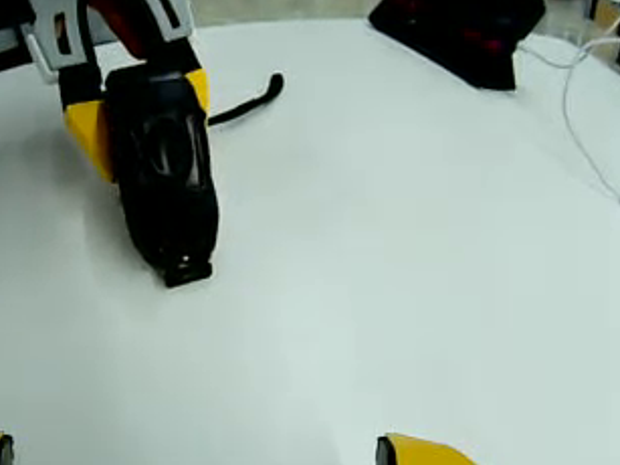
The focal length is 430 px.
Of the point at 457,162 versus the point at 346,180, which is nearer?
the point at 346,180

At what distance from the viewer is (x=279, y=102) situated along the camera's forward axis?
0.351m

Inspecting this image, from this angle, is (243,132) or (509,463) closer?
(509,463)

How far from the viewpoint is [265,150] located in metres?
0.293

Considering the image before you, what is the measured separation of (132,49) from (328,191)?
15.4cm

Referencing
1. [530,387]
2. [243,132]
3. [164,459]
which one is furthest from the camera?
[243,132]

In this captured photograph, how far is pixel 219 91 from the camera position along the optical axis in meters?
0.356

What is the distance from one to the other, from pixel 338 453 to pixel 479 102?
37.6 cm

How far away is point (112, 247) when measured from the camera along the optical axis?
21.1 centimetres

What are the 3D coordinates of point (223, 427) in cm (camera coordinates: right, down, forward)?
(-3.1, 7.7, 15.3)

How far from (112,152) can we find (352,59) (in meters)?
0.331

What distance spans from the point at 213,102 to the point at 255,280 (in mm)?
195

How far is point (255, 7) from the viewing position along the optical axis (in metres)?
2.952

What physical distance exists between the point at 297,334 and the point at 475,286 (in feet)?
0.347

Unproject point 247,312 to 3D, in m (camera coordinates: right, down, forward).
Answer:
(-0.028, 0.037, 0.194)

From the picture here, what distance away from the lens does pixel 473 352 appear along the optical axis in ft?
0.636

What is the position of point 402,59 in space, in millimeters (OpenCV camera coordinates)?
(118, -197, 467)

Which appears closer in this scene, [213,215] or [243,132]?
[213,215]

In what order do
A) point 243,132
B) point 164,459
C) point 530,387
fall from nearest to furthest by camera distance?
point 164,459
point 530,387
point 243,132

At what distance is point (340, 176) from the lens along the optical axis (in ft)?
0.921

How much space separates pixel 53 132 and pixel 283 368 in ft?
0.869

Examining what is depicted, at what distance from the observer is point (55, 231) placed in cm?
21.3

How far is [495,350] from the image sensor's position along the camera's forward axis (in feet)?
0.643
